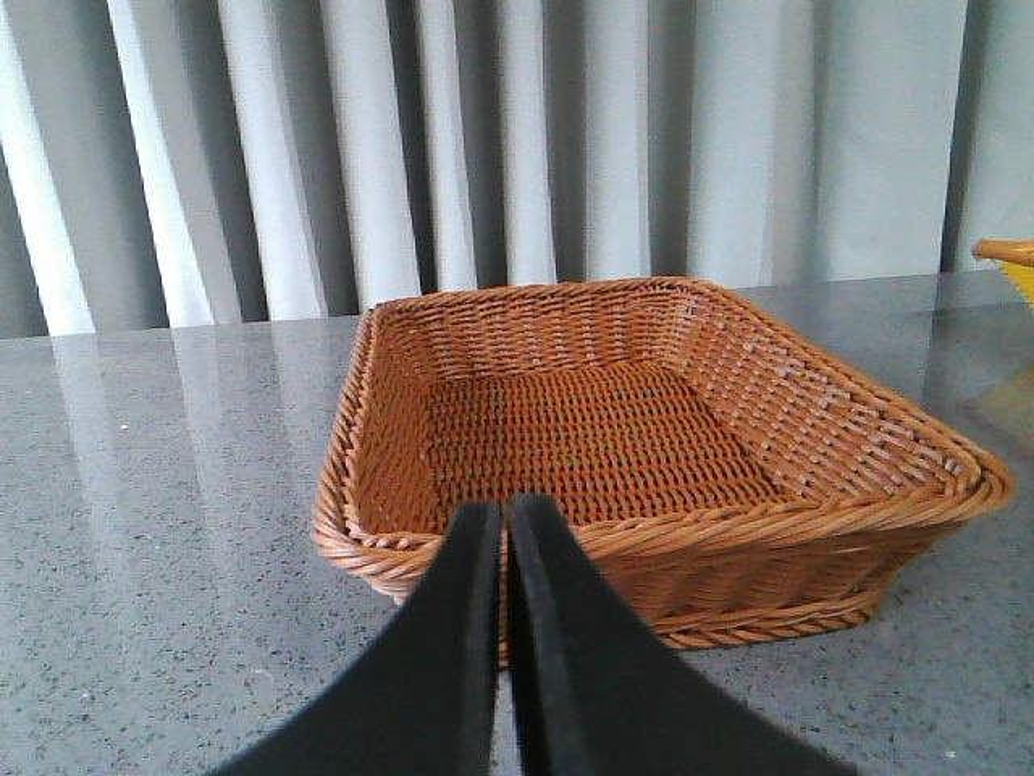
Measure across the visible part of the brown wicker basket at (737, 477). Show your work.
True size ≈ 25.5 cm
Edges: (340, 405), (979, 513)
Size in pixels = √((979 − 340)² + (513 − 405)²) = 648 px
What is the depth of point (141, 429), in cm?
52.4
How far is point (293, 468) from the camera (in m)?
0.45
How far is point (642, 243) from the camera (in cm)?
77.5
